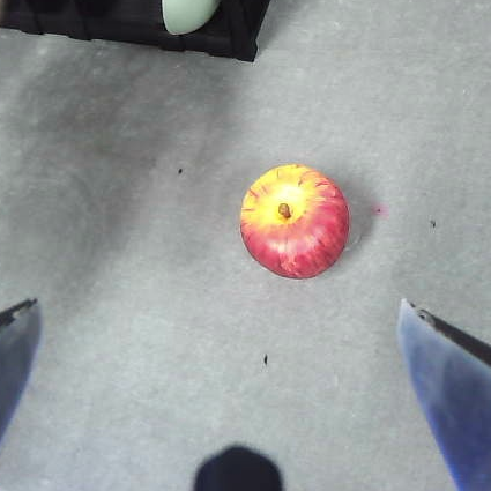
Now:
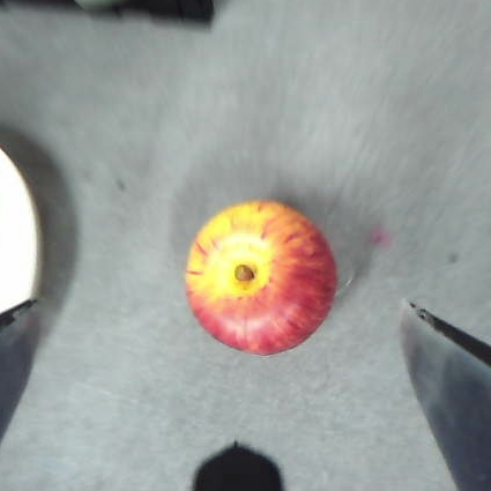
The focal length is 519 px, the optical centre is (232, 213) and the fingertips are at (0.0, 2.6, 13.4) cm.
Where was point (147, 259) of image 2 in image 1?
[199, 224]
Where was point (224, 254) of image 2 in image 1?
[271, 196]
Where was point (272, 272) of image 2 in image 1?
[306, 206]
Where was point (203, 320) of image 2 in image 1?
[252, 243]
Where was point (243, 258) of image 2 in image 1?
[284, 198]
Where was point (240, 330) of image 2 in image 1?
[281, 247]
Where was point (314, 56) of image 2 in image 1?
[332, 82]
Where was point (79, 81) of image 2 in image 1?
[149, 96]
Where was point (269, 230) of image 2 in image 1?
[304, 179]
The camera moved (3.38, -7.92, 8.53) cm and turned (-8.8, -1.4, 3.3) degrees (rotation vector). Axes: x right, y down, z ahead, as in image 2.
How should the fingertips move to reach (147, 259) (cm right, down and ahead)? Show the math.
In image 1: (199, 224)
Lens distortion: small
Corrected for the turn = (199, 224) rotated by (8.8, 1.4, -3.3) degrees = (210, 145)
Disparity in y = 145 − 259 = -114 px
Pixels from centre = 145 − 213 = -68 px
Depth = (focal length × move down − pixels from centre × move ahead) / disparity = (519 × (-7.92) − (-68) × 8.53) / (-114) = (-4110.48 − (-580.04)) / (-114) = -3530.44 / (-114) = 31.0 cm
Right of the camera = (x − centre x) × depth / focal length = (147 − 232) × 31.0 / 519 = -5.1 cm
Down from the camera = (y − centre y) × depth / focal length = (259 − 213) × 31.0 / 519 = 2.7 cm
Offset = (right, down, depth) − fingertips = (-5.1, 2.7, 31.0) − (0.0, 2.6, 13.4) = (-5.1, 0.1, 17.6) cm
Would closing now pinch that exact spot? no
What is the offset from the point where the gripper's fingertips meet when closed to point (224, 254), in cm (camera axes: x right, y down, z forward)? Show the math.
In image 1: (271, 196)
Lens distortion: small
Corrected for the turn = (271, 196) rotated by (8.8, 1.4, -3.3) degrees = (281, 112)
Disparity in y = 112 − 254 = -142 px
Pixels from centre = 112 − 213 = -101 px
Depth = (focal length × move down − pixels from centre × move ahead) / disparity = (519 × (-7.92) − (-101) × 8.53) / (-142) = (-4110.48 − (-861.53)) / (-142) = -3248.95 / (-142) = 22.9 cm
Right of the camera = (x − centre x) × depth / focal length = (224 − 232) × 22.9 / 519 = -0.4 cm
Down from the camera = (y − centre y) × depth / focal length = (254 − 213) × 22.9 / 519 = 1.8 cm
Offset = (right, down, depth) − fingertips = (-0.4, 1.8, 22.9) − (0.0, 2.6, 13.4) = (-0.4, -0.8, 9.5) cm
Would closing now pinch that exact spot? no
